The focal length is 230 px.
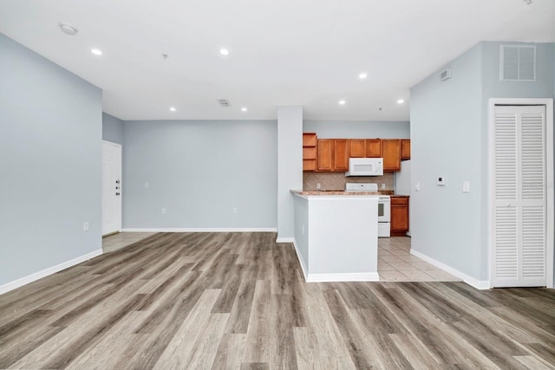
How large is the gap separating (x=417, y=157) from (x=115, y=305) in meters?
4.38

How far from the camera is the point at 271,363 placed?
1.51 m

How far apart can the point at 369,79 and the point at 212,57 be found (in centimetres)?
232

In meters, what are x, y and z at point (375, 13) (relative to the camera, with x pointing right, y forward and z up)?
(0.91, 2.17, 1.60)

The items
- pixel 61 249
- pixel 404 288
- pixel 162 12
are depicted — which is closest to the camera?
pixel 162 12

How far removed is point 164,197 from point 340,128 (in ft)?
15.6

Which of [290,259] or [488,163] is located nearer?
[488,163]

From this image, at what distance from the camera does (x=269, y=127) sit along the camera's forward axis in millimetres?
5789

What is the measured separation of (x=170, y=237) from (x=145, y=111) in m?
2.83

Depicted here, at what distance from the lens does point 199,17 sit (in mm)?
2234

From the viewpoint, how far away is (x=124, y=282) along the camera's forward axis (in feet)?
9.07

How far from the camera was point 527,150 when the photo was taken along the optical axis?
2656mm

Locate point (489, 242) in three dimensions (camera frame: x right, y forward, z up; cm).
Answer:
(240, 265, -65)

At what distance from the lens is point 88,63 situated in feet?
10.2

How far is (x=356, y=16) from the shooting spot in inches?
87.5

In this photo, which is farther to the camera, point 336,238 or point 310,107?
point 310,107

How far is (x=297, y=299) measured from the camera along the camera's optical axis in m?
2.37

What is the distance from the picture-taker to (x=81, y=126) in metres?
3.54

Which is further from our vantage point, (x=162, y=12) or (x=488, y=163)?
(x=488, y=163)

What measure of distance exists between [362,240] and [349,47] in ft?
7.53

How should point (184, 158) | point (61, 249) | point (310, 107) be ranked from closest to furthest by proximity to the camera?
point (61, 249) < point (310, 107) < point (184, 158)

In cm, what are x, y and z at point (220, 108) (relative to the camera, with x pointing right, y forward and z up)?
(-120, 493, 161)

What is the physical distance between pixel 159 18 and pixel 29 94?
199cm
